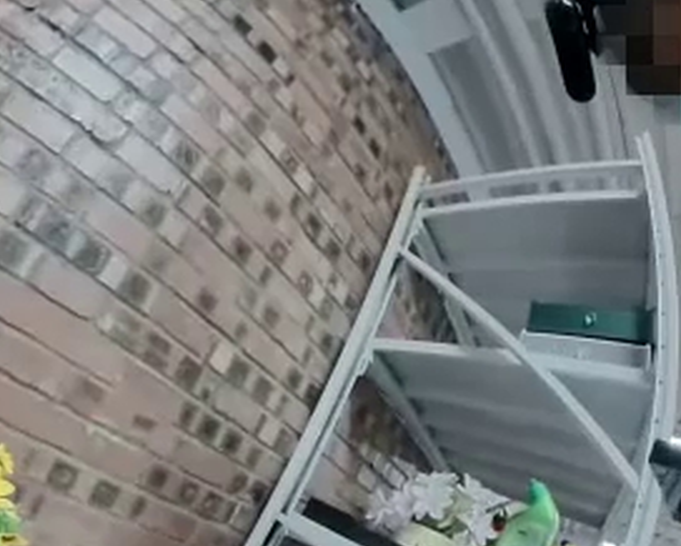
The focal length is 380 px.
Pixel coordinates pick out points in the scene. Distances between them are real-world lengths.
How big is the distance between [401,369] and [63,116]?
2.778 ft

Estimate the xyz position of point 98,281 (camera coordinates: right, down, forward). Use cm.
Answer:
(-32.9, -0.6, 47.1)

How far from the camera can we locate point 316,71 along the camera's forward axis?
0.96 metres

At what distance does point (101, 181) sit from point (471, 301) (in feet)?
2.23

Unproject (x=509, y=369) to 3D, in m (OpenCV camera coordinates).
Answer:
(0.320, 0.157, 0.739)

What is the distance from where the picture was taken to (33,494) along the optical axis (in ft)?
1.08

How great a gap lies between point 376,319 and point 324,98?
52.7cm

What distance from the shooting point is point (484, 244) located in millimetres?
1148

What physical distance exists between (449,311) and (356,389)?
0.58m

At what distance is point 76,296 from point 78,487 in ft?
0.94

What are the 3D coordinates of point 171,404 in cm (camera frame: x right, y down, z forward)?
(-25.8, 20.2, 53.8)

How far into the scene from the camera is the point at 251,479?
661mm

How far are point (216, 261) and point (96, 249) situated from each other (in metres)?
0.21

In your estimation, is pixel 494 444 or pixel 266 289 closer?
pixel 266 289

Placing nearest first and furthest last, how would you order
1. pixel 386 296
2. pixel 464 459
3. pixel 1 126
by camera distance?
pixel 1 126, pixel 386 296, pixel 464 459

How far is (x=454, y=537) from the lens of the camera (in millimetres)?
613

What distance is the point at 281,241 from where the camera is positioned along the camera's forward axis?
2.566 ft

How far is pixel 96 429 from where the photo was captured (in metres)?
0.43

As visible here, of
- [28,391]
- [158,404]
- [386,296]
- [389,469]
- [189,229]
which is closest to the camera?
[28,391]

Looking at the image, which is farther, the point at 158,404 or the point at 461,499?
the point at 461,499

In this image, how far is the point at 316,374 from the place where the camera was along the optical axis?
83.6cm

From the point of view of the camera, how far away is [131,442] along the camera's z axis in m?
0.47

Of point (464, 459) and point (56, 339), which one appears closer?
point (56, 339)
